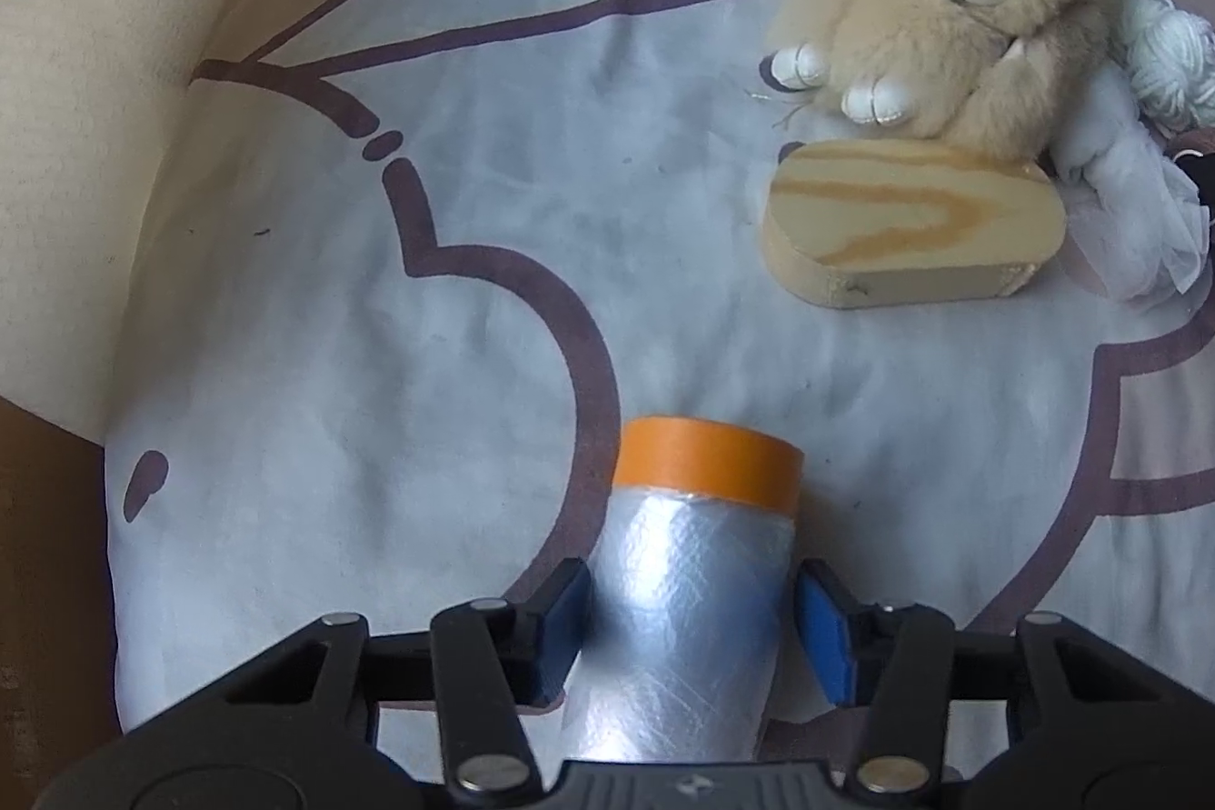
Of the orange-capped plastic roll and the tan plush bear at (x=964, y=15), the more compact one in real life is the orange-capped plastic roll.
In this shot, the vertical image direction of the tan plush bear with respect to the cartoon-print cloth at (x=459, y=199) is up.
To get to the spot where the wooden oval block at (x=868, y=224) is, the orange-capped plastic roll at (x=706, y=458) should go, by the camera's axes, 1.8 in right, 2.4 in up and 1.6 in forward.
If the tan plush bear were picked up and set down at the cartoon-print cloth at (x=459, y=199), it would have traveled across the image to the left.
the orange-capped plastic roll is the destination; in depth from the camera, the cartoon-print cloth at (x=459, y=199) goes closer
